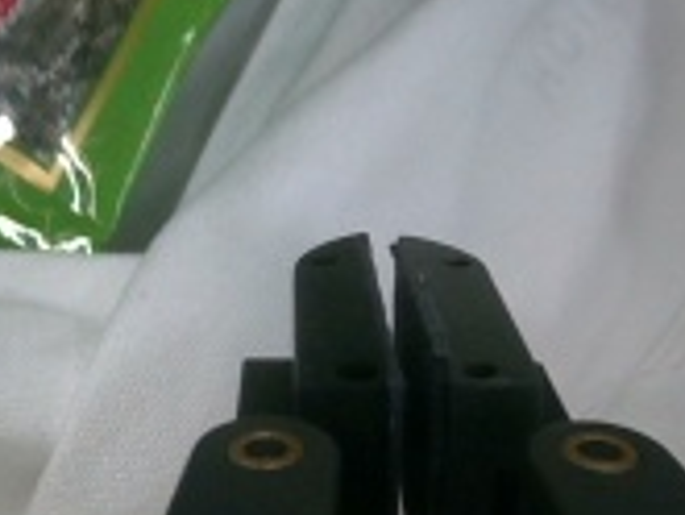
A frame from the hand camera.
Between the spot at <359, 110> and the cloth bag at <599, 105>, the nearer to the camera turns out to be the spot at <359, 110>.
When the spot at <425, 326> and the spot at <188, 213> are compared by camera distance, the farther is the spot at <188, 213>.
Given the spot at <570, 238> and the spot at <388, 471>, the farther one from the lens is the spot at <570, 238>.
